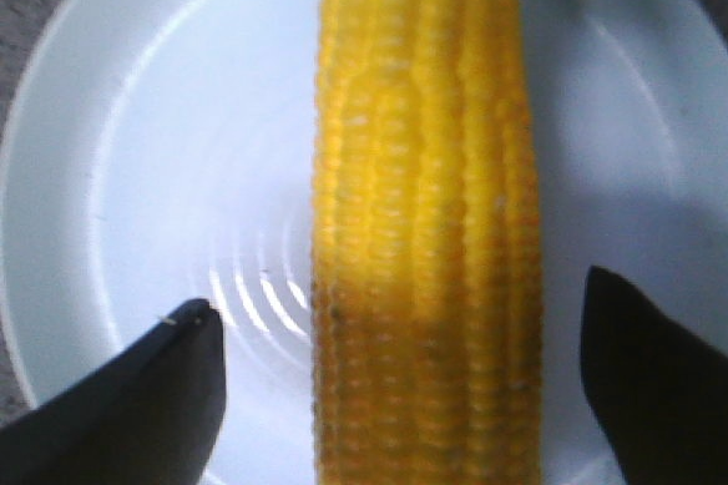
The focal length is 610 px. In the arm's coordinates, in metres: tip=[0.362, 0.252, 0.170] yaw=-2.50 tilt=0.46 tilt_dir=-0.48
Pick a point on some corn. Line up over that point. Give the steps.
Corn: pixel (428, 311)
Going straight down, the gripper lands at: (410, 339)
Error right in the picture ≈ 0.005 m
Error up in the picture ≈ 0.007 m
Picture right, in the arm's axes = (cos(yaw), sin(yaw)) = (cos(-2.50), sin(-2.50)) = (-0.801, -0.598)
Picture up, in the arm's axes = (-sin(yaw), cos(yaw)) = (0.598, -0.801)
Move = error right × picture right + error up × picture up = 0.005 × (-0.801, -0.598) + 0.007 × (0.598, -0.801) = (0.000, -0.009) m
Goal = tip + move = (0.362, 0.252) + (0.000, -0.009) = (0.362, 0.243) m
Distance to move = √(0.000² + (-0.009)²) = 0.009 m
Lined up already (within 0.02 m)? 0.009 < 0.02, so yes
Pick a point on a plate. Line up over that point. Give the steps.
Plate: pixel (158, 145)
Going straight down, the gripper lands at: (410, 339)
Error right in the picture ≈ -0.075 m
Error up in the picture ≈ 0.043 m
Picture right, in the arm's axes = (cos(yaw), sin(yaw)) = (cos(-2.50), sin(-2.50)) = (-0.801, -0.598)
Picture up, in the arm's axes = (-sin(yaw), cos(yaw)) = (0.598, -0.801)
Move = error right × picture right + error up × picture up = -0.075 × (-0.801, -0.598) + 0.043 × (0.598, -0.801) = (0.086, 0.010) m
Goal = tip + move = (0.362, 0.252) + (0.086, 0.010) = (0.448, 0.262) m
Distance to move = √(0.086² + 0.010²) = 0.087 m
Lined up already (within 0.02 m)? 0.087 ≥ 0.02, so no
